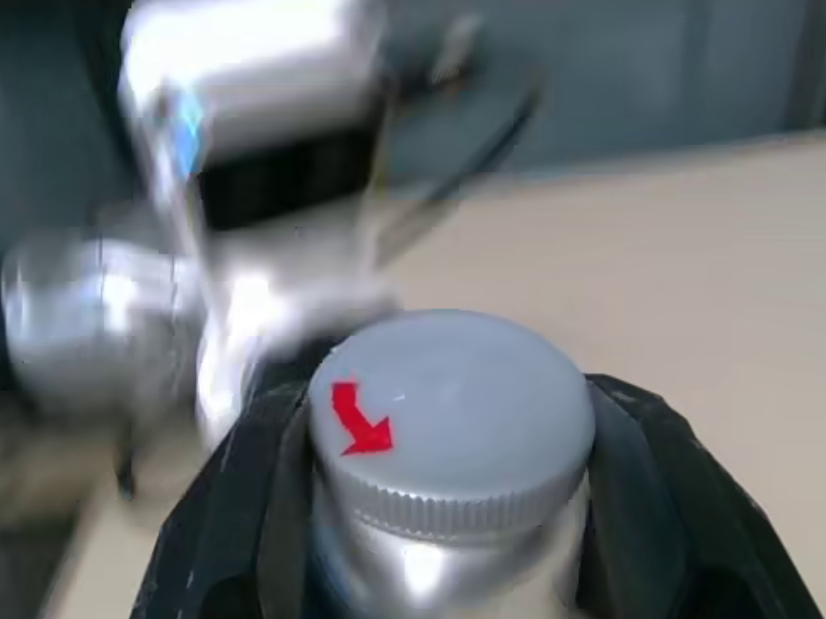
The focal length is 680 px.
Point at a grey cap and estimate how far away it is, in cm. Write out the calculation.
Pixel: (451, 418)
Endpoints: (313, 424), (593, 424)
Size in pixels = 593 - 313 = 280 px
Physical size: about 4.6 cm
Distance = focal length * physical size / size in pixels = 680 * 4.6 / 280 = 11.2 cm
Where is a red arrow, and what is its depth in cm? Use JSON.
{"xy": [367, 439], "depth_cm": 10.9}
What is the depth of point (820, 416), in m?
0.358
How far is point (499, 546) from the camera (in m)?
0.110
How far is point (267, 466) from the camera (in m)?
0.094
